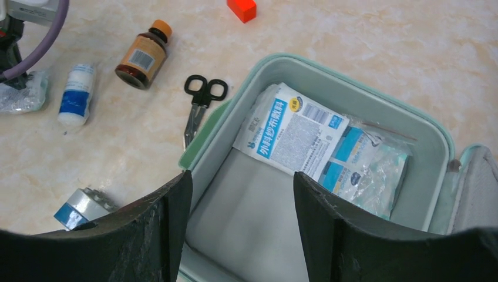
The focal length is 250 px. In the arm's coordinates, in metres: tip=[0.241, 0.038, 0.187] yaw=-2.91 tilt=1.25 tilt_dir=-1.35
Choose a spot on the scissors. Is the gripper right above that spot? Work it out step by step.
Scissors: pixel (202, 95)
Spot straight below the gripper: (240, 211)
Error right in the image ≈ -0.056 m
Error up in the image ≈ 0.159 m
Image right, in the arm's axes = (cos(yaw), sin(yaw)) = (cos(-2.91), sin(-2.91)) = (-0.973, -0.230)
Image up, in the arm's axes = (-sin(yaw), cos(yaw)) = (0.230, -0.973)
Move = error right * image right + error up * image up = -0.056 * (-0.973, -0.230) + 0.159 * (0.230, -0.973) = (0.091, -0.142) m
New position = tip + move = (0.241, 0.038) + (0.091, -0.142) = (0.332, -0.104) m
Length of the move = sqrt(0.091^2 + (-0.142)^2) = 0.169 m
Lined up (within 0.02 m)? 0.169 >= 0.02, so no
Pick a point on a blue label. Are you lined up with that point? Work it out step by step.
Blue label: pixel (279, 107)
Spot straight below the gripper: (240, 211)
Error right in the image ≈ 0.044 m
Error up in the image ≈ 0.118 m
Image right, in the arm's axes = (cos(yaw), sin(yaw)) = (cos(-2.91), sin(-2.91)) = (-0.973, -0.230)
Image up, in the arm's axes = (-sin(yaw), cos(yaw)) = (0.230, -0.973)
Move = error right * image right + error up * image up = 0.044 * (-0.973, -0.230) + 0.118 * (0.230, -0.973) = (-0.016, -0.125) m
New position = tip + move = (0.241, 0.038) + (-0.016, -0.125) = (0.225, -0.087) m
Length of the move = sqrt((-0.016)^2 + (-0.125)^2) = 0.126 m
Lined up (within 0.02 m)? 0.126 >= 0.02, so no
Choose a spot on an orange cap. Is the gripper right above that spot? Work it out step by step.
Orange cap: pixel (160, 24)
Spot straight below the gripper: (240, 211)
Error right in the image ≈ -0.120 m
Error up in the image ≈ 0.254 m
Image right, in the arm's axes = (cos(yaw), sin(yaw)) = (cos(-2.91), sin(-2.91)) = (-0.973, -0.230)
Image up, in the arm's axes = (-sin(yaw), cos(yaw)) = (0.230, -0.973)
Move = error right * image right + error up * image up = -0.120 * (-0.973, -0.230) + 0.254 * (0.230, -0.973) = (0.175, -0.220) m
New position = tip + move = (0.241, 0.038) + (0.175, -0.220) = (0.416, -0.182) m
Length of the move = sqrt(0.175^2 + (-0.220)^2) = 0.281 m
Lined up (within 0.02 m)? 0.281 >= 0.02, so no
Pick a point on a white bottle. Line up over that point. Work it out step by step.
White bottle: pixel (78, 90)
Spot straight below the gripper: (240, 211)
Error right in the image ≈ -0.218 m
Error up in the image ≈ 0.152 m
Image right, in the arm's axes = (cos(yaw), sin(yaw)) = (cos(-2.91), sin(-2.91)) = (-0.973, -0.230)
Image up, in the arm's axes = (-sin(yaw), cos(yaw)) = (0.230, -0.973)
Move = error right * image right + error up * image up = -0.218 * (-0.973, -0.230) + 0.152 * (0.230, -0.973) = (0.247, -0.098) m
New position = tip + move = (0.241, 0.038) + (0.247, -0.098) = (0.488, -0.060) m
Length of the move = sqrt(0.247^2 + (-0.098)^2) = 0.266 m
Lined up to begin with (within 0.02 m)? 0.266 >= 0.02, so no
